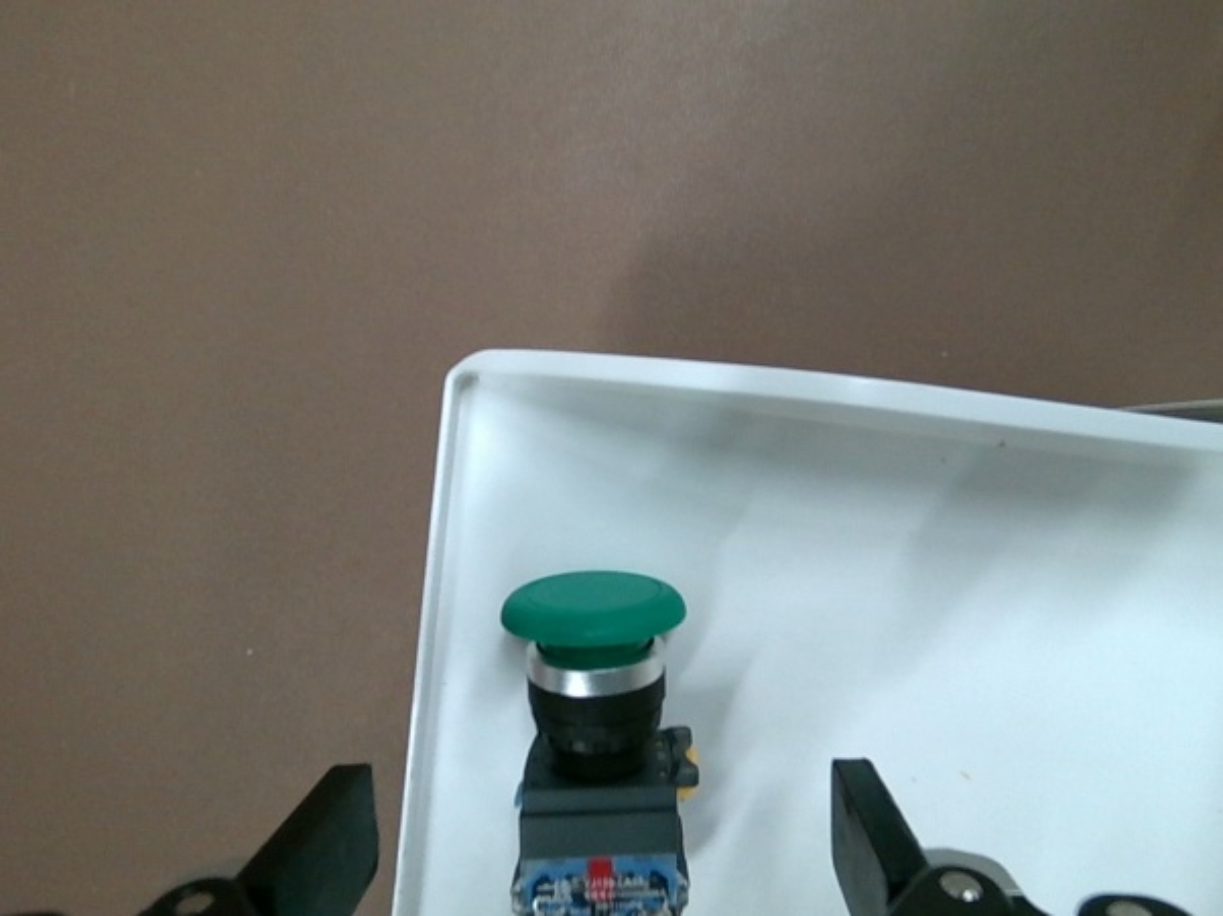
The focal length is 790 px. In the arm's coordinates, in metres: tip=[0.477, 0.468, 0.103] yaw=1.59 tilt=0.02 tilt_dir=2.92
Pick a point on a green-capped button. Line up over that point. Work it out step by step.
Green-capped button: pixel (594, 760)
Going straight down, the gripper lands at: (603, 776)
Offset right in the picture: about -0.001 m
Offset up in the picture: about 0.005 m
Picture right, in the arm's axes = (cos(yaw), sin(yaw)) = (cos(1.59), sin(1.59)) = (-0.019, 1.000)
Picture up, in the arm's axes = (-sin(yaw), cos(yaw)) = (-1.000, -0.019)
Move = offset right * picture right + offset up * picture up = -0.001 * (-0.019, 1.000) + 0.005 * (-1.000, -0.019) = (-0.005, -0.001) m
Target = tip + move = (0.477, 0.468) + (-0.005, -0.001) = (0.472, 0.467) m
Distance to move = sqrt((-0.005)^2 + (-0.001)^2) = 0.005 m
Lined up already (within 0.02 m)? 0.005 < 0.02, so yes
